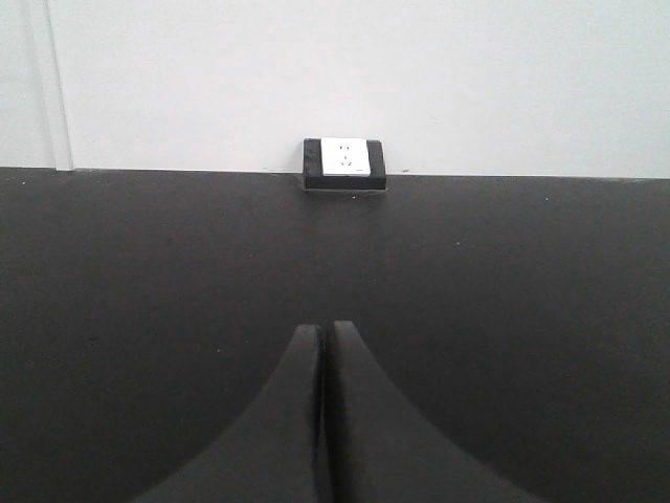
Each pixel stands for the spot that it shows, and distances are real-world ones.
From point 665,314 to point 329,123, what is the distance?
60.2cm

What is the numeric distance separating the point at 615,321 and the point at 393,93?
54.3cm

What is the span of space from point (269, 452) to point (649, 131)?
1.156 metres

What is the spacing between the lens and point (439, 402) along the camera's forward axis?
441mm

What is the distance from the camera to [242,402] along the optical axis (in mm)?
432

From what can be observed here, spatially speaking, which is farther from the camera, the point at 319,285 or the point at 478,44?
the point at 478,44

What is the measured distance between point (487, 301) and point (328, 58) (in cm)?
52.3

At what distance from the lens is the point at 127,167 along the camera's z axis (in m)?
0.965

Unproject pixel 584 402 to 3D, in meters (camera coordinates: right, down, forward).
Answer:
(0.225, 0.150, 0.448)

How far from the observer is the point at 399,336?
52.5 cm

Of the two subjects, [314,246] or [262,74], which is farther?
[262,74]

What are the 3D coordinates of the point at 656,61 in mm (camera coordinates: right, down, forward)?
(607, -305, 948)

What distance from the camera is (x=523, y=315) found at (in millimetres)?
572

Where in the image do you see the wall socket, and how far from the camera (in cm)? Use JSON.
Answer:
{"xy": [345, 163], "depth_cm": 91.8}

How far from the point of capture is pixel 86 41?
2.842ft

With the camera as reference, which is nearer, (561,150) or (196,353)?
(196,353)

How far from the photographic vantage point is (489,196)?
3.004 feet

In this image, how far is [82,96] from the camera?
35.59 inches
